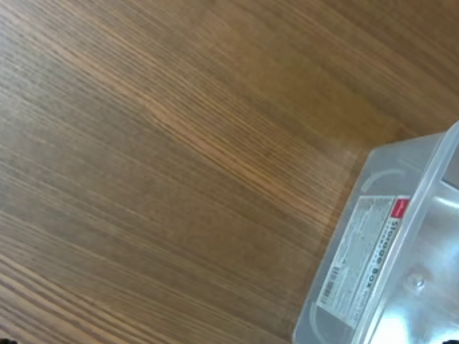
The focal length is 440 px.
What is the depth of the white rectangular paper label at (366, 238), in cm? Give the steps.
Real size ≈ 8.0 cm
Edge pixels: (335, 315), (385, 195)
Apparent size = √((385 − 335)² + (315 − 195)²) = 130 px
Depth = focal length × real size / apparent size = 440 × 8.0 / 130 = 27.1 cm
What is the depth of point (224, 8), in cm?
29.3
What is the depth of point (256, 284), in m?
0.312
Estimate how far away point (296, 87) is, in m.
0.308
